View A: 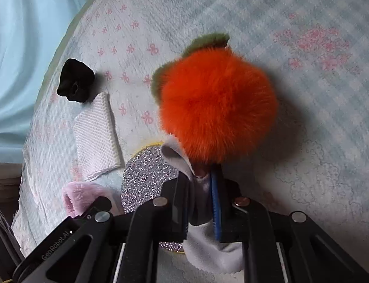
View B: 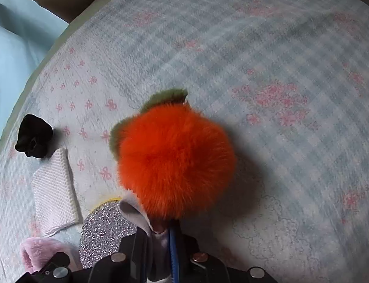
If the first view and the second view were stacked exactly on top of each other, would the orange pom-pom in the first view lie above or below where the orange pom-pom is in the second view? above
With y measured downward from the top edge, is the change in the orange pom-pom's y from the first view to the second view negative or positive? positive
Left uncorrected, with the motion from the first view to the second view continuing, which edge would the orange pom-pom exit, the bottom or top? bottom
